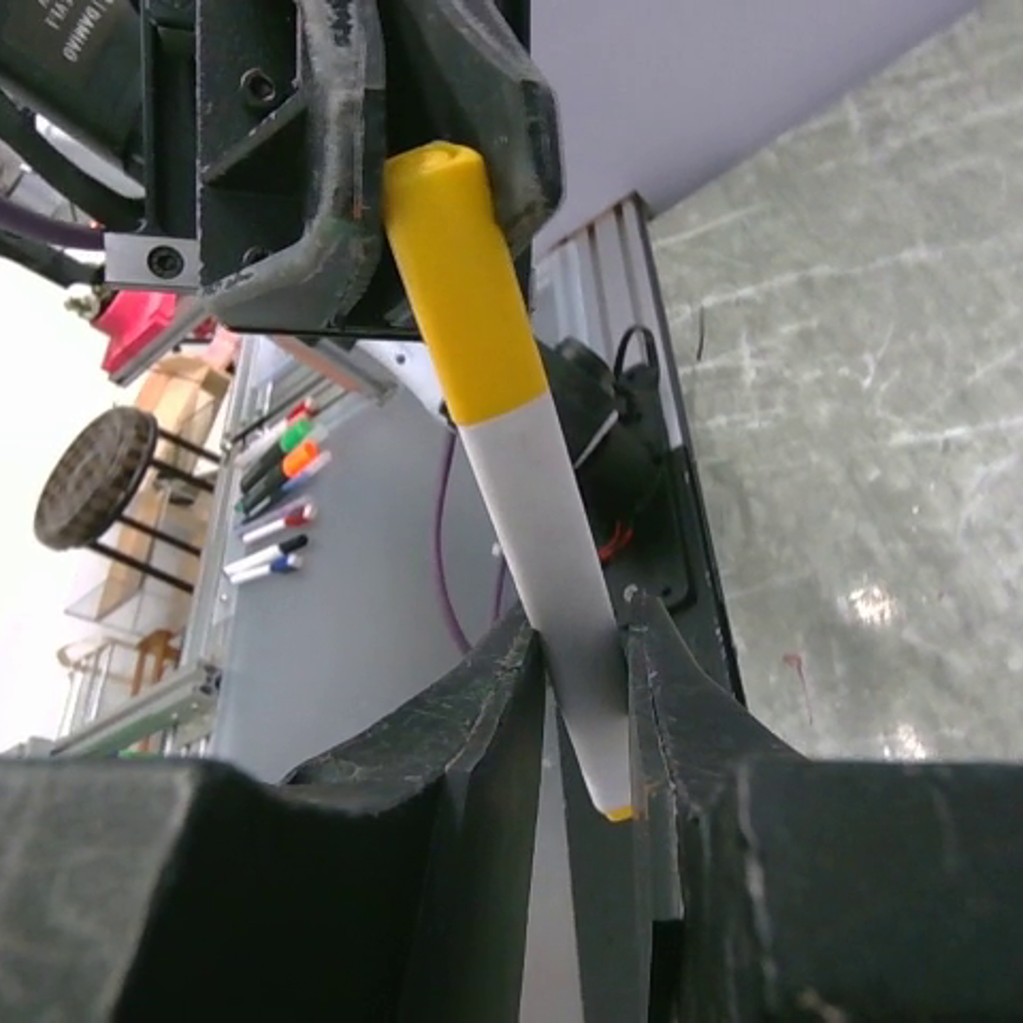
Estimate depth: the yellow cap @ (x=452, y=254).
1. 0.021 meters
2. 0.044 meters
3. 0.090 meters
3. 0.090 meters
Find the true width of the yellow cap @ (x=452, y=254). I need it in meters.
0.012 meters
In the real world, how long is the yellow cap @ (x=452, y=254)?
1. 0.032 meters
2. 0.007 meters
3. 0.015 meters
1. 0.032 meters
